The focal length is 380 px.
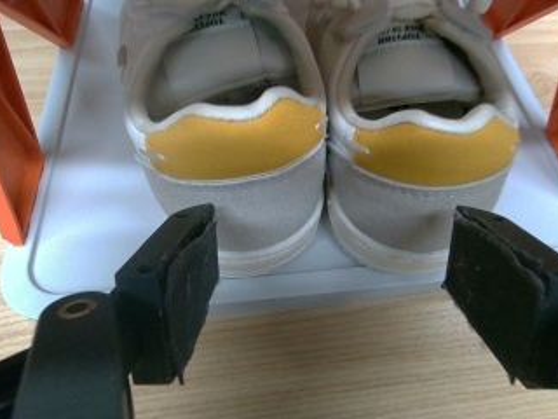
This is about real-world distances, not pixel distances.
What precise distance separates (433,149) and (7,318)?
0.522ft

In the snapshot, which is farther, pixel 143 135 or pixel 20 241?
pixel 20 241

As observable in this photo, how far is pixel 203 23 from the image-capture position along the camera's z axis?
4.85 inches

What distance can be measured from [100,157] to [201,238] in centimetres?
11.1

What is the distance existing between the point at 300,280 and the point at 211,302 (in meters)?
0.03

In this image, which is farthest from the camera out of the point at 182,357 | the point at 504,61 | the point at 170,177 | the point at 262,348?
the point at 504,61

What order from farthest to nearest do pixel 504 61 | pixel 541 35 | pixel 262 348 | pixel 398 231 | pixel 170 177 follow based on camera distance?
pixel 541 35 → pixel 504 61 → pixel 262 348 → pixel 398 231 → pixel 170 177

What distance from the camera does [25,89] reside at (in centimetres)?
19.9

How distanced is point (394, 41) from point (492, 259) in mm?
80

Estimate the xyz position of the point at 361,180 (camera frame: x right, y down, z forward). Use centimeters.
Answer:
(2.5, -0.9, 11.1)

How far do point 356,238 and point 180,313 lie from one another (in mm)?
73

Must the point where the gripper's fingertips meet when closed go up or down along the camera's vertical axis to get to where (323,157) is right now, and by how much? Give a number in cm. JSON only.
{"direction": "up", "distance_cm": 2.4}

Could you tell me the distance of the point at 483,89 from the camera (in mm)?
115

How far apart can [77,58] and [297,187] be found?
0.510 feet

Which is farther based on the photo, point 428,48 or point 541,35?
point 541,35

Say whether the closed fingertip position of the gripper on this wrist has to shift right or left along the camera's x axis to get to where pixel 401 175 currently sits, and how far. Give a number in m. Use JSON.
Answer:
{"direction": "right", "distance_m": 0.019}

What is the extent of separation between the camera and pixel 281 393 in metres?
0.13

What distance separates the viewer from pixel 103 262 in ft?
0.48

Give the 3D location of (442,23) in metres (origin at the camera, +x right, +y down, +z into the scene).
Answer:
(0.053, -0.060, 0.119)

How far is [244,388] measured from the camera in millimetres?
134

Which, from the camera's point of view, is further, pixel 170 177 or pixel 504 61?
pixel 504 61

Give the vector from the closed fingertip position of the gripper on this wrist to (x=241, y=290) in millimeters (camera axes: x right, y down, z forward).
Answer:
(-29, 23, 29)

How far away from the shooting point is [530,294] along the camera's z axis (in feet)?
0.22

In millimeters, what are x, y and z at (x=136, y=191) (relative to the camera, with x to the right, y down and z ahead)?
(-60, -8, 163)

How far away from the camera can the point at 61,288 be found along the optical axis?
0.14 metres

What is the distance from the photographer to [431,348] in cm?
14.1

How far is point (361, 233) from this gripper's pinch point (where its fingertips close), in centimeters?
1.9
